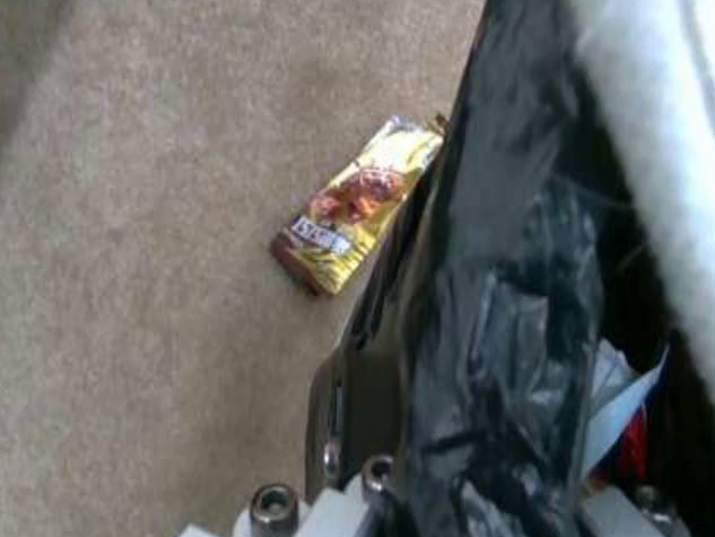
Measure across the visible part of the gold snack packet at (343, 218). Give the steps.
True size ≈ 17.6 cm
Edges: (296, 277), (420, 125)
Apparent size = √((420 - 296)² + (277 - 125)²) = 196 px
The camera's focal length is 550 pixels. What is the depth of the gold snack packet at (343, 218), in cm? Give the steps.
Depth = focal length × true size / apparent size = 550 × 17.6 / 196 = 49.4 cm
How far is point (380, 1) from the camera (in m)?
0.61
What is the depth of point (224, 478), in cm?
44.7
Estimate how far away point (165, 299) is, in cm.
47.0
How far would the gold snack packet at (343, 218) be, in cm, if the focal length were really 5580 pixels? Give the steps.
Depth = focal length × true size / apparent size = 5580 × 17.6 / 196 = 501.1 cm
